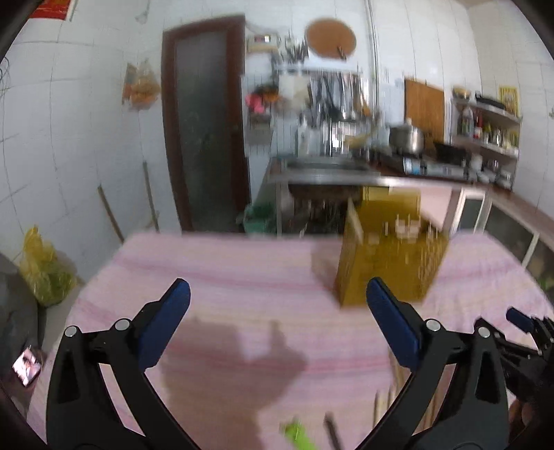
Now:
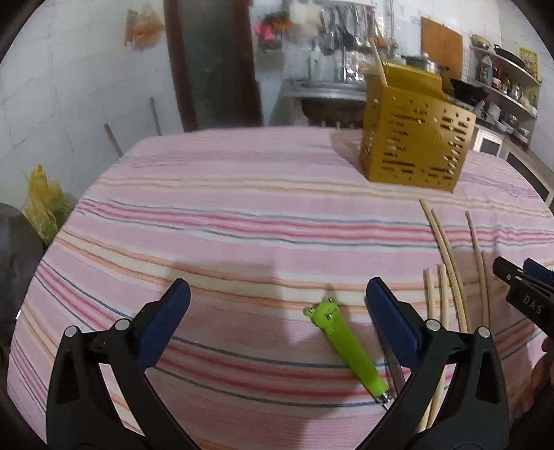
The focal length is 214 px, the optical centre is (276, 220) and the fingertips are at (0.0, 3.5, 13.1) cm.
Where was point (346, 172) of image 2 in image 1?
[320, 304]
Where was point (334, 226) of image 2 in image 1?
[304, 361]
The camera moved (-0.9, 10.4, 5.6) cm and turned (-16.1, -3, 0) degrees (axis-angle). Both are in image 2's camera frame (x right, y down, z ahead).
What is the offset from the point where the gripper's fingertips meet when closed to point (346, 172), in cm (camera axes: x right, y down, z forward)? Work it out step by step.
Match in image 1: (320, 304)
Lens distortion: too large to triangulate
Depth ≈ 27.9 cm
Right of the camera ≈ 9.6 cm
Down from the camera ≈ -6.5 cm
From the fingertips = (right, down, depth) − fingertips = (9.6, -6.5, 27.9) − (0.0, 3.5, 13.1) = (9.6, -10.0, 14.8) cm
Between the fingers? no
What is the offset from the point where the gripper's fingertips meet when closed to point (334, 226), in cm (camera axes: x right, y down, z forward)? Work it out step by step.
Match in image 1: (304, 361)
Lens distortion: too large to triangulate
Depth ≈ 20.6 cm
Right of the camera = (x − centre x) × depth / focal length = (334 − 276) × 20.6 / 214 = 5.6 cm
Down from the camera = (y − centre y) × depth / focal length = (226 − 220) × 20.6 / 214 = 0.6 cm
From the fingertips = (right, down, depth) − fingertips = (5.6, 0.6, 20.6) − (0.0, 3.5, 13.1) = (5.6, -2.9, 7.5) cm
Between the fingers? no
